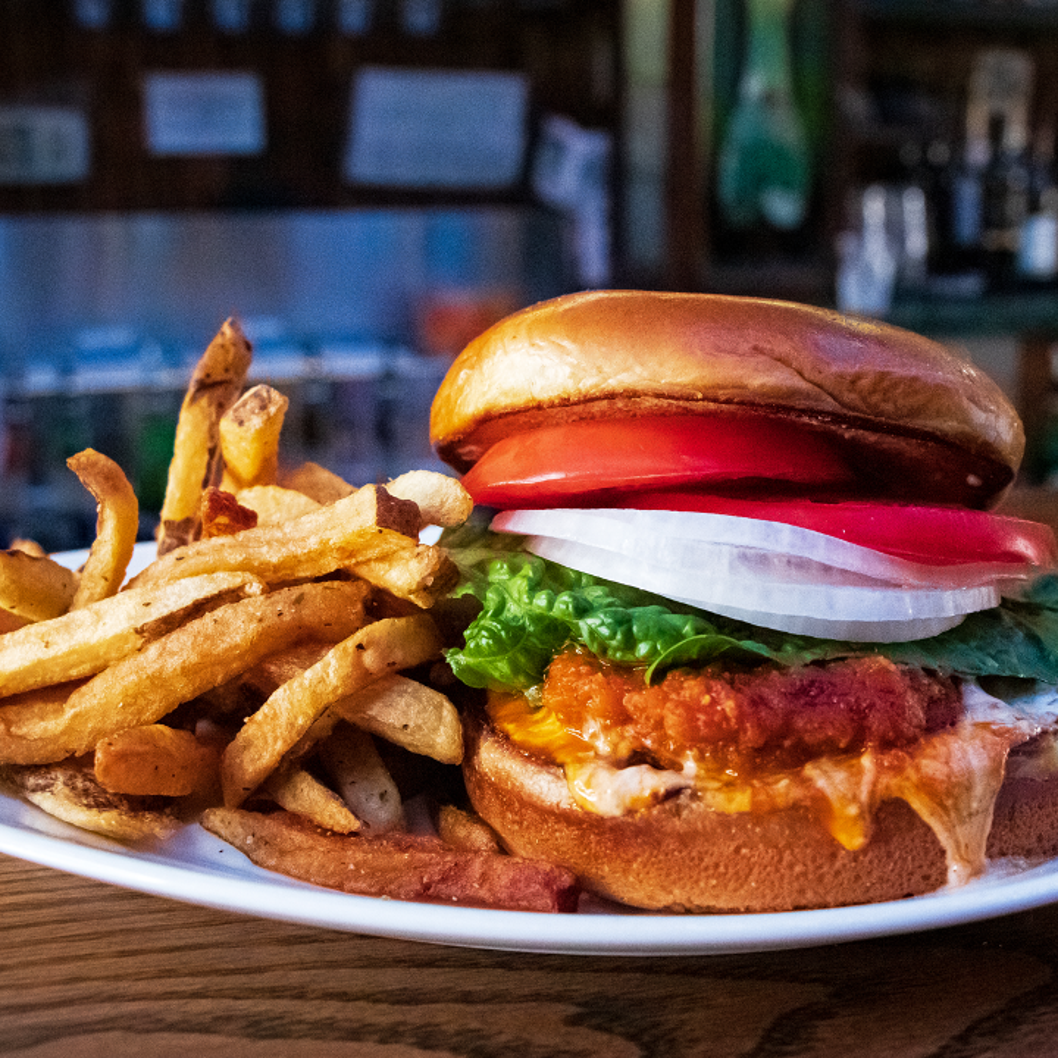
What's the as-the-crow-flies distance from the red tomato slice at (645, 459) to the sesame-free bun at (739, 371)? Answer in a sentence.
Taking depth into account, the red tomato slice at (645, 459) and the sesame-free bun at (739, 371) are 2.4 cm apart.
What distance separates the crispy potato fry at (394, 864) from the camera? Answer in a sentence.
The crispy potato fry at (394, 864) has a depth from the camera of 32.5 cm.
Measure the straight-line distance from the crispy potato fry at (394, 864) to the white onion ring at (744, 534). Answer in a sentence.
The segment joining the crispy potato fry at (394, 864) and the white onion ring at (744, 534) has a length of 8.8 cm.
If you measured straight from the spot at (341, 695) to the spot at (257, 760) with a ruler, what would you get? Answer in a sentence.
Going straight from the spot at (341, 695) to the spot at (257, 760) covers 2.0 cm.
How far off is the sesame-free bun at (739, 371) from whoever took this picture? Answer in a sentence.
In camera coordinates, the sesame-free bun at (739, 371) has a depth of 34.5 cm.
